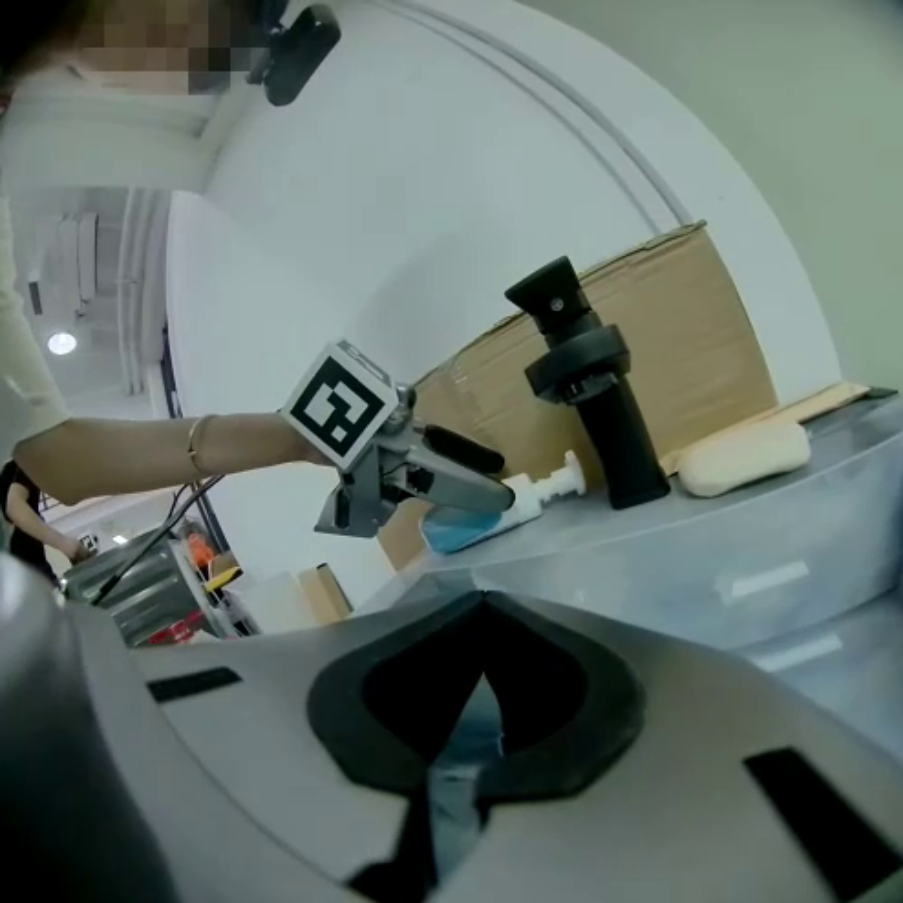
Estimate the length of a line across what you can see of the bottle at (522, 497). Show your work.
Real size ~ 16.7 cm
Edges: (424, 538), (582, 472)
Size in pixels = sqrt((582 - 424)**2 + (538 - 472)**2) = 171 px
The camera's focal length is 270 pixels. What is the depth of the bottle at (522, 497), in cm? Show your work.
Depth = focal length * real size / size in pixels = 270 * 16.7 / 171 = 26.4 cm
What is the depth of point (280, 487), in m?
0.700
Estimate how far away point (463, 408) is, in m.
0.329
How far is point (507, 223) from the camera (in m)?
0.272
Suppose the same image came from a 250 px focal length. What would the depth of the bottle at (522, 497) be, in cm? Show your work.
Depth = focal length * real size / size in pixels = 250 * 16.7 / 171 = 24.4 cm
